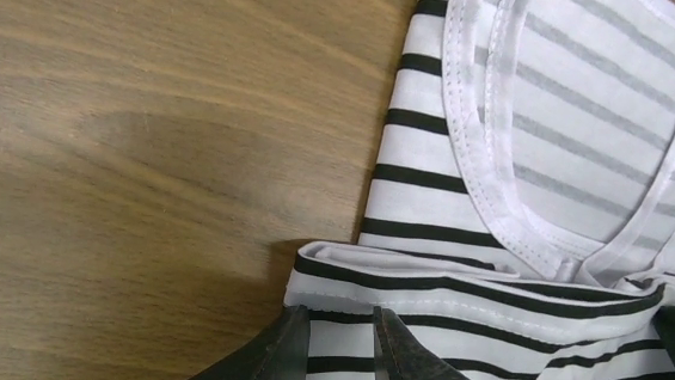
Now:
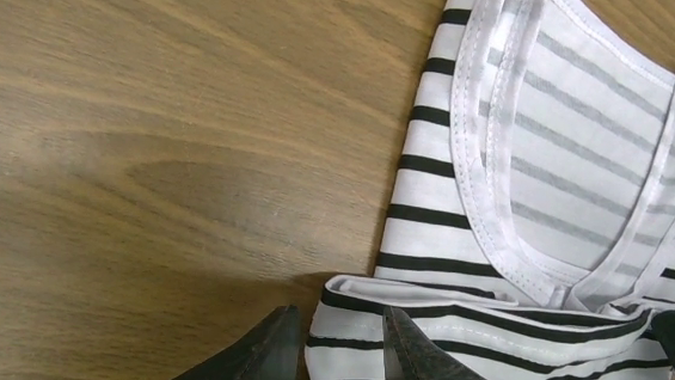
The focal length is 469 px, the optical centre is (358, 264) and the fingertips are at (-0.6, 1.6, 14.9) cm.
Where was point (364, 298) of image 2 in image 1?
[343, 267]
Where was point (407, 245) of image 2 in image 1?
[396, 210]
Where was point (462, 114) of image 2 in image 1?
[456, 61]
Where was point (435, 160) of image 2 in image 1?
[426, 115]
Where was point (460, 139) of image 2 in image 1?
[454, 90]
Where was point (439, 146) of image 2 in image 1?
[430, 99]
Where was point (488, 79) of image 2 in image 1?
[484, 21]
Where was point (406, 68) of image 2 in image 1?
[394, 12]
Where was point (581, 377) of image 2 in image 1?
[590, 358]
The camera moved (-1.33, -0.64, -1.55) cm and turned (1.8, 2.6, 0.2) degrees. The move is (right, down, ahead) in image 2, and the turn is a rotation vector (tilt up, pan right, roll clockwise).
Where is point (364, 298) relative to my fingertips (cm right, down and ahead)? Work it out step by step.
Match in image 1: (343, 267)
Lens distortion: small
Without the rotation = (343, 267) rotated by (-1.8, -2.6, -0.2) degrees = (322, 282)
Parallax in x = 322 − 364 = -42 px
Pixels from centre = 322 − 358 = -36 px
Depth = (focal length × move right − pixels from centre × move ahead) ÷ parallax = (469 × (-1.33) − (-36) × (-1.55)) ÷ (-42) = (-623.77 − 55.8) ÷ (-42) = -679.57 ÷ (-42) = 16.2 cm
Right of the camera = (x − centre x) × depth ÷ focal length = (364 − 358) × 16.2 ÷ 469 = 0.2 cm
Down from the camera = (y − centre y) × depth ÷ focal length = (298 − 264) × 16.2 ÷ 469 = 1.2 cm
From the fingertips = (right, down, depth) − fingertips = (0.2, 1.2, 16.2) − (-0.6, 1.6, 14.9) = (0.8, -0.4, 1.3) cm
Between the fingers? maybe
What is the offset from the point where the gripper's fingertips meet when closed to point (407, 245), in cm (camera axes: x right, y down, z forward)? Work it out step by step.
Match in image 1: (396, 210)
Lens distortion: small
Without the rotation = (396, 210) rotated by (-1.8, -2.6, -0.2) degrees = (374, 225)
Parallax in x = 374 − 407 = -33 px
Pixels from centre = 374 − 358 = 16 px
Depth = (focal length × move right − pixels from centre × move ahead) ÷ parallax = (469 × (-1.33) − 16 × (-1.55)) ÷ (-33) = (-623.77 − (-24.8)) ÷ (-33) = -598.97 ÷ (-33) = 18.2 cm
Right of the camera = (x − centre x) × depth ÷ focal length = (407 − 358) × 18.2 ÷ 469 = 1.9 cm
Down from the camera = (y − centre y) × depth ÷ focal length = (245 − 264) × 18.2 ÷ 469 = -0.7 cm
From the fingertips = (right, down, depth) − fingertips = (1.9, -0.7, 18.2) − (-0.6, 1.6, 14.9) = (2.5, -2.3, 3.3) cm
Between the fingers? no
